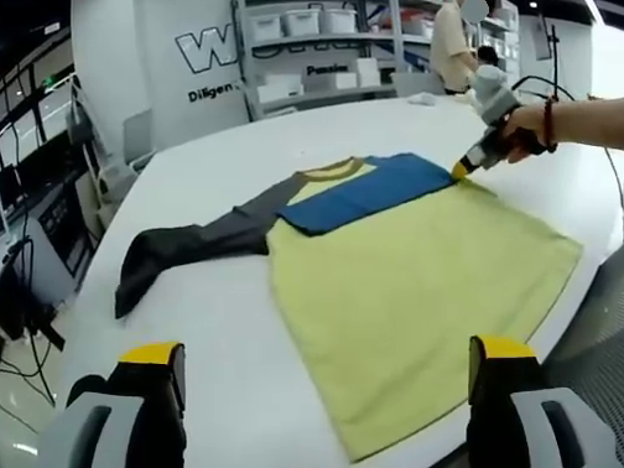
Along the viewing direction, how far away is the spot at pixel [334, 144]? The distance from the camera to the spot at pixel [334, 144] is 615 mm.
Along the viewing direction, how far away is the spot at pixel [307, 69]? The distance from the camera to the spot at pixel [307, 69] is 2457 mm.
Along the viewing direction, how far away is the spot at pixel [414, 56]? The distance from the camera to the spot at pixel [414, 56] is 2733 mm.
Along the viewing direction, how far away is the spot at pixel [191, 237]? The distance from the camera to the spot at pixel [191, 237] is 340 mm.
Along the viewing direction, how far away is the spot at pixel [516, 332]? The distance from the camera to the spot at pixel [516, 332] is 166 mm.
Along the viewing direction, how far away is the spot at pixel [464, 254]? The distance from the camera to the spot at pixel [464, 254] is 254 mm.
